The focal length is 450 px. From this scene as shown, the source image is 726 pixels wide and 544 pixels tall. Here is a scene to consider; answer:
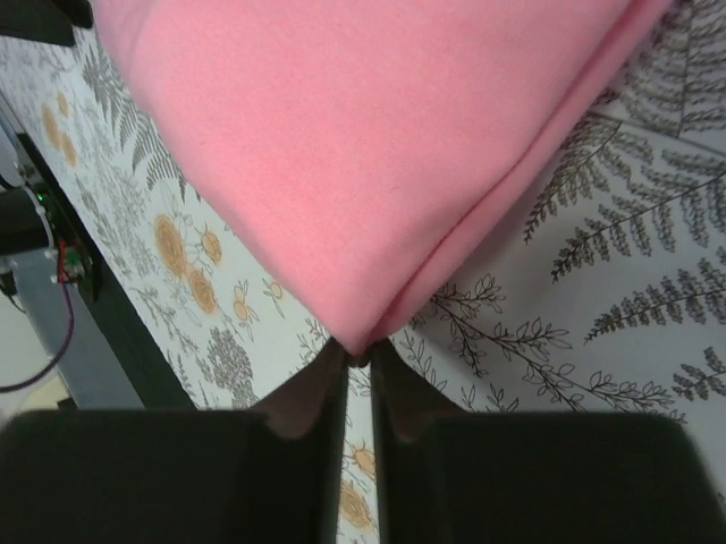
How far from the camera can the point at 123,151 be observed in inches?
11.48

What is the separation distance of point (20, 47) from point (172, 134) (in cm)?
35.0

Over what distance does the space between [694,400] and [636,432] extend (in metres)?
0.092

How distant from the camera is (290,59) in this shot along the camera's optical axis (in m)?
0.125

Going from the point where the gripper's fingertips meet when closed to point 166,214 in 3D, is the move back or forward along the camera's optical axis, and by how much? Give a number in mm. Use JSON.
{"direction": "forward", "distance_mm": 126}

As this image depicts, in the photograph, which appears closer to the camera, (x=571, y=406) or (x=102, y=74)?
(x=571, y=406)

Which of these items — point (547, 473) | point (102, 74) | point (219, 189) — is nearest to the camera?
point (547, 473)

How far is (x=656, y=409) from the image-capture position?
10.9 centimetres

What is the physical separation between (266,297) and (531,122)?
15.7 centimetres

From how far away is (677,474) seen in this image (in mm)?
31

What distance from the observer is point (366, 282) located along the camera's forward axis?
0.391ft

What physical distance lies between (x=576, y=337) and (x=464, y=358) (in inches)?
1.51

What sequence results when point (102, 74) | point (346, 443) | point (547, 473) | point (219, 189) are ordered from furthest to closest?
point (102, 74)
point (346, 443)
point (219, 189)
point (547, 473)

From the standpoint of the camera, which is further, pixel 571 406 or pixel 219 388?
pixel 219 388

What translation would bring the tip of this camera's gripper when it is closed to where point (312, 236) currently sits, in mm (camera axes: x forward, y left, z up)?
(-21, 13, 31)

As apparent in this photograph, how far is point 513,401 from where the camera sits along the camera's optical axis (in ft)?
0.454

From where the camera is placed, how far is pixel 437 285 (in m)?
0.120

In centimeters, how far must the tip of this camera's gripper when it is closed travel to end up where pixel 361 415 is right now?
6.2

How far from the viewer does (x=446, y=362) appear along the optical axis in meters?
0.152

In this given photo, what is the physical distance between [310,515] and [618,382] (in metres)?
0.086

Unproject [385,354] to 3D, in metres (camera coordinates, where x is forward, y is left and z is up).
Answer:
(0.116, -0.006, -0.020)

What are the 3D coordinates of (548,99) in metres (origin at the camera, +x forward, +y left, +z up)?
(0.095, -0.040, 0.038)

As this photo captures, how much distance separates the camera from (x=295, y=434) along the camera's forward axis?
61 millimetres

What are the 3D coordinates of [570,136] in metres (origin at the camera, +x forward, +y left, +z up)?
(0.105, -0.049, 0.033)

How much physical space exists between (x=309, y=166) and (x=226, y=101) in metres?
0.039

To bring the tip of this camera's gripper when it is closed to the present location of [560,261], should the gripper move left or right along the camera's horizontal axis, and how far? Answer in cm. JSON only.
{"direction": "right", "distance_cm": 5.3}
